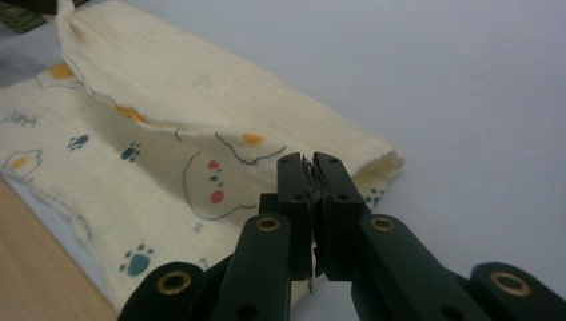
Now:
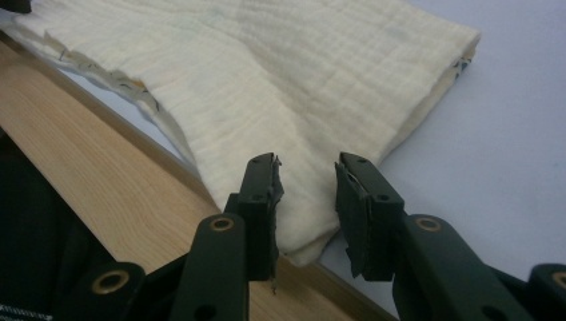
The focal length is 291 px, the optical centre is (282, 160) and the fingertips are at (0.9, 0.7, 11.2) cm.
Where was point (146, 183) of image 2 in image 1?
[78, 309]
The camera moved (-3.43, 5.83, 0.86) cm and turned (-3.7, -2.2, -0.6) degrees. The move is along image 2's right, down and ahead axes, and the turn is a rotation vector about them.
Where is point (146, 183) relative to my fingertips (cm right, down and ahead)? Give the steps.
Same point in image 1: (78, 309)
Lens distortion: small
With the camera's turn undone = (78, 309) rotated by (3.7, 2.2, 0.6) degrees = (99, 281)
Disparity in y = 281 - 183 = 98 px
Pixels from centre = 281 - 160 = 121 px
Depth = (focal length × move down - pixels from centre × move ahead) / disparity = (291 × 5.83 - 121 × 0.86) / 98 = (1696.53 - 104.06) / 98 = 1592.47 / 98 = 16.2 cm
Right of the camera = (x - centre x) × depth / focal length = (146 - 282) × 16.2 / 291 = -7.6 cm
Down from the camera = (y - centre y) × depth / focal length = (183 - 160) × 16.2 / 291 = 1.3 cm
From the fingertips = (right, down, depth) - fingertips = (-7.6, 1.3, 16.2) - (0.9, 0.7, 11.2) = (-8.5, 0.6, 5.0) cm
Would closing now pinch that exact spot? no
